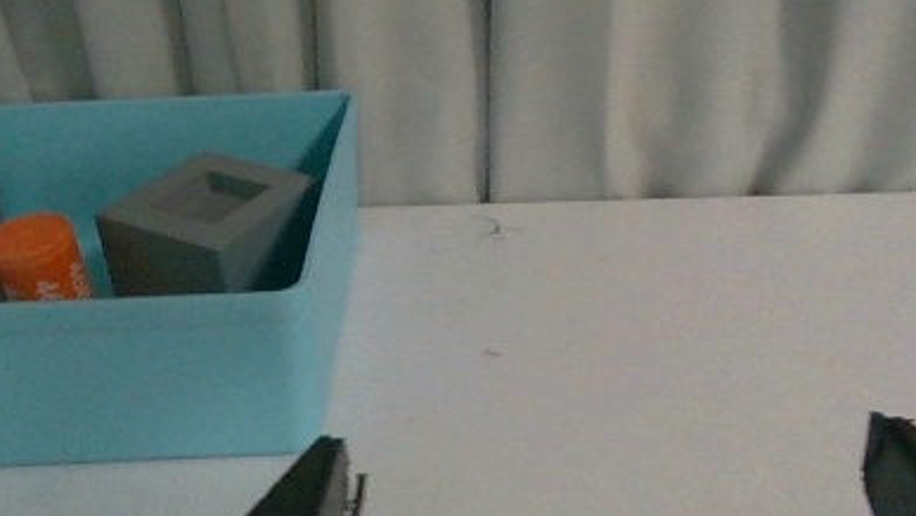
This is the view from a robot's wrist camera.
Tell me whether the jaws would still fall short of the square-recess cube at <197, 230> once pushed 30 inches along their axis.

no

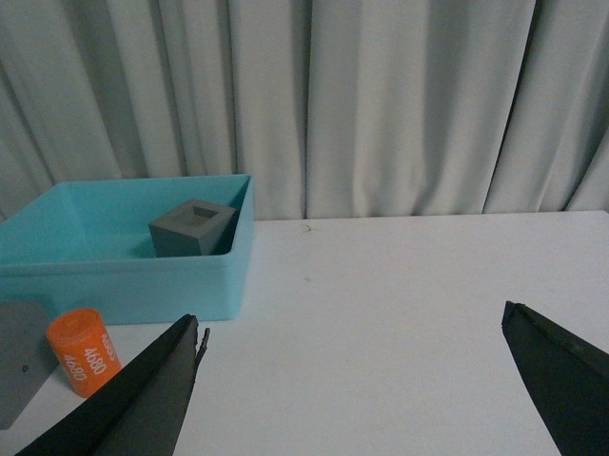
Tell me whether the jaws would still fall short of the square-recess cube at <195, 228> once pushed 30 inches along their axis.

no

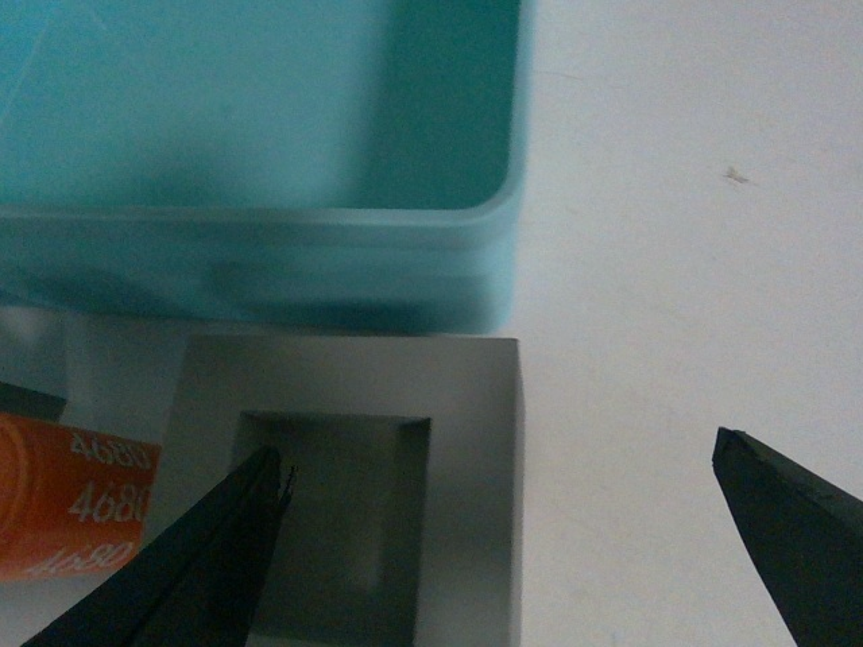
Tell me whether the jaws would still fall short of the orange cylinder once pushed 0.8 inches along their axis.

yes

